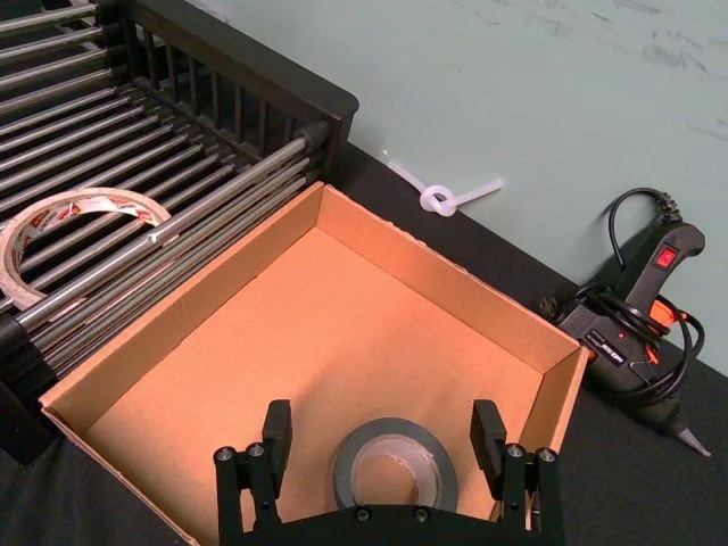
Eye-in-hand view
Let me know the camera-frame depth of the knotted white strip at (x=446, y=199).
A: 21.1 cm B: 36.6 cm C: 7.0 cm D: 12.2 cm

B

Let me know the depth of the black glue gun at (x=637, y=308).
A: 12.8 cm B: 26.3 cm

B

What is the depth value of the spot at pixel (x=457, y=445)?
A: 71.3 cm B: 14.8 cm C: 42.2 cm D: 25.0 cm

D

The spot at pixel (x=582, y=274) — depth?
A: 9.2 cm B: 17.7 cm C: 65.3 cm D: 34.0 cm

D

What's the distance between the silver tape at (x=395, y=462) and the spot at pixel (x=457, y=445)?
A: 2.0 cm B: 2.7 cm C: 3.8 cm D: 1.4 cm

C

